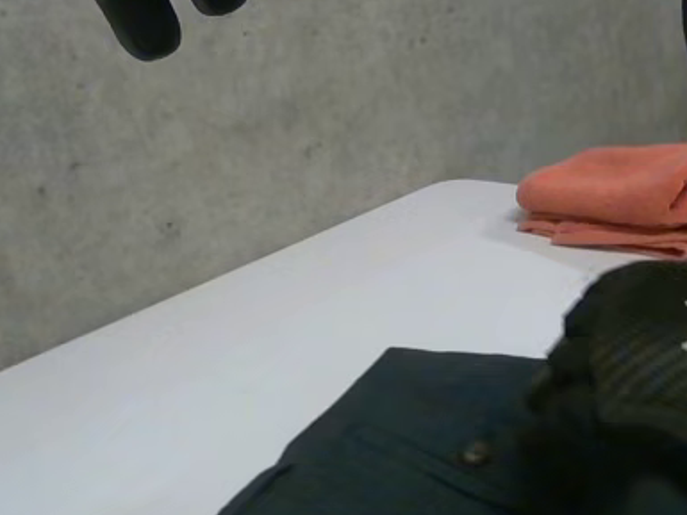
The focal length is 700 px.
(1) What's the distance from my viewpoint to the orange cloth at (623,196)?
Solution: around 25.3 inches
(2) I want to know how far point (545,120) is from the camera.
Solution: around 46.8 inches
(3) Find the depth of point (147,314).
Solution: around 30.3 inches
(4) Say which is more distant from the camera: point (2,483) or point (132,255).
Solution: point (132,255)
